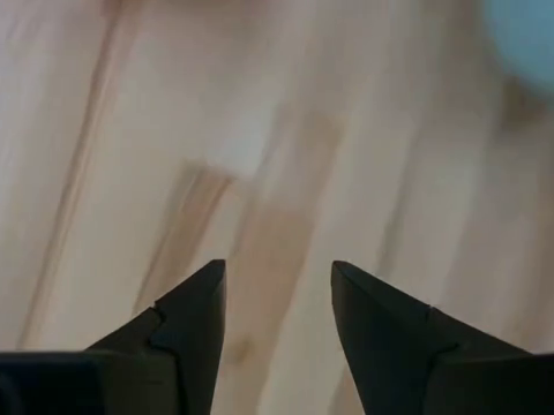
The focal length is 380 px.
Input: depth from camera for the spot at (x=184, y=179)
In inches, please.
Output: 8.3 in
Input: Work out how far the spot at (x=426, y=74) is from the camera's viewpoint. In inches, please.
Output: 9.5 in
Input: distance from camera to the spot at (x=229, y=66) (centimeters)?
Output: 21.5 cm
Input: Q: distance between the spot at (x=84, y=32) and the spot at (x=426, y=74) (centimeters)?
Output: 20.4 cm
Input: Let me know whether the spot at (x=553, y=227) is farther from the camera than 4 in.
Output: yep
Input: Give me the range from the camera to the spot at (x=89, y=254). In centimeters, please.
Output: 20.1 cm
